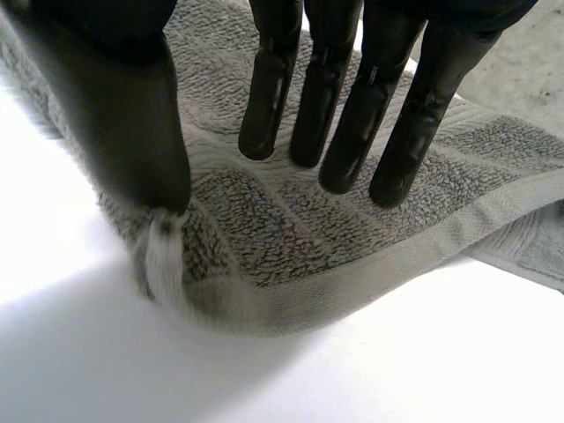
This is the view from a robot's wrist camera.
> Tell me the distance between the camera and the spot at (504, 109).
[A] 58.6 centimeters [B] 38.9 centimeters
A
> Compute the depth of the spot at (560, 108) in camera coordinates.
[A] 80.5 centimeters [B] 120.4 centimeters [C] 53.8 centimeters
C
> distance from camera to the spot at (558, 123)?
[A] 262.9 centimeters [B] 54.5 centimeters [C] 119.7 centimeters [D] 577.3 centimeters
B
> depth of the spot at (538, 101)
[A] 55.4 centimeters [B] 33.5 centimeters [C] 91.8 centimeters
A
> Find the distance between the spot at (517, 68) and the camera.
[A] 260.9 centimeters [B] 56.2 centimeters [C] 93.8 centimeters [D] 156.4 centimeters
B
